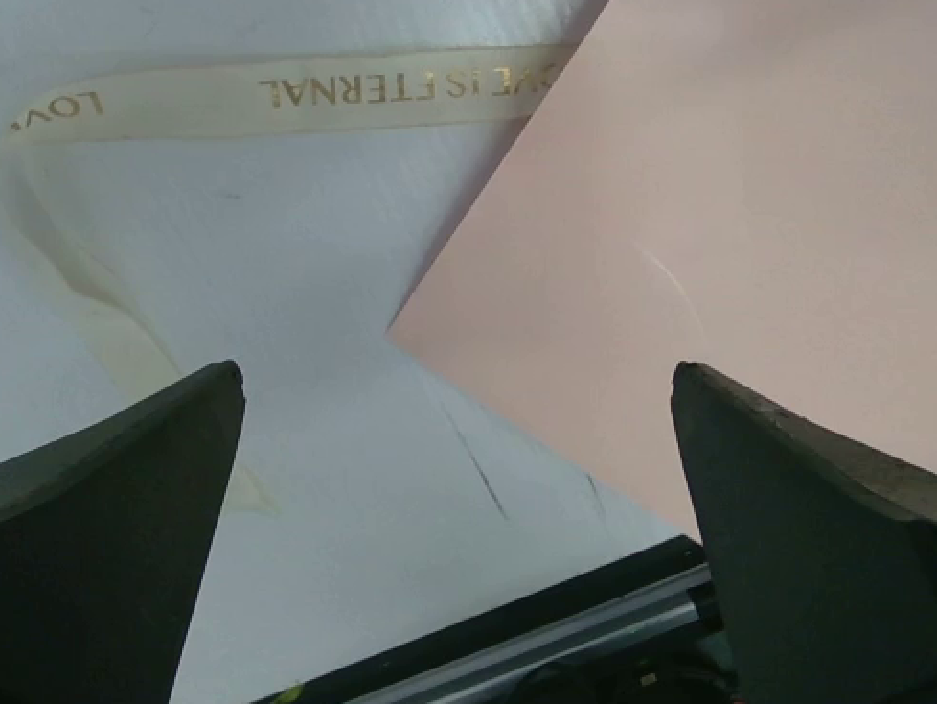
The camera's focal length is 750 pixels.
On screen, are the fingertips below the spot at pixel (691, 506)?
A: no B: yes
A: no

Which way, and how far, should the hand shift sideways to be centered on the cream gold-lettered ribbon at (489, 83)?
right: 11 mm

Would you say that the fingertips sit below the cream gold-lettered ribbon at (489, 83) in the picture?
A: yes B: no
A: yes

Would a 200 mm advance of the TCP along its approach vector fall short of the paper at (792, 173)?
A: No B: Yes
A: No

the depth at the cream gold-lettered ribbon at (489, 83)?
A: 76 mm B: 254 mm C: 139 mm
B: 254 mm

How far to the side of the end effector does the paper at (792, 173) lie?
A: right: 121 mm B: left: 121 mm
A: right: 121 mm

